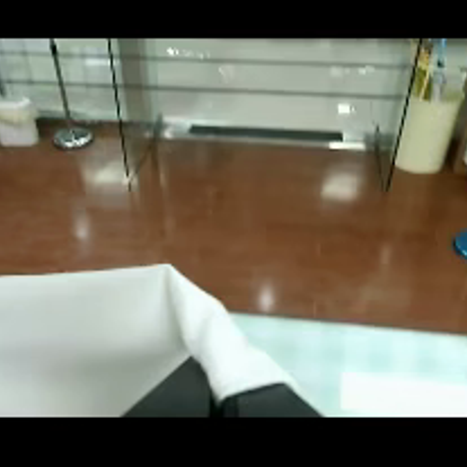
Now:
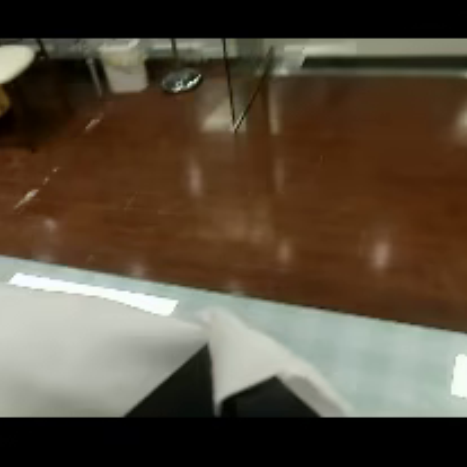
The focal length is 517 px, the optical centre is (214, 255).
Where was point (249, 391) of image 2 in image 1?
on the gripper
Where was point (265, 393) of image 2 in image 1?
on the gripper
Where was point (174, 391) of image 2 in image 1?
on the gripper
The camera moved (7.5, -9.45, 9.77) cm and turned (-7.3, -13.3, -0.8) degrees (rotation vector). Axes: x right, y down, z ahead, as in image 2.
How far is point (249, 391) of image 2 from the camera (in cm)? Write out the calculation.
In image 1: it moves with the camera, so can't triangulate
Depth ≈ 14.8 cm
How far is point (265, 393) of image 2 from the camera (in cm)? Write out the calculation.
In image 1: it moves with the camera, so can't triangulate
Depth ≈ 14.4 cm
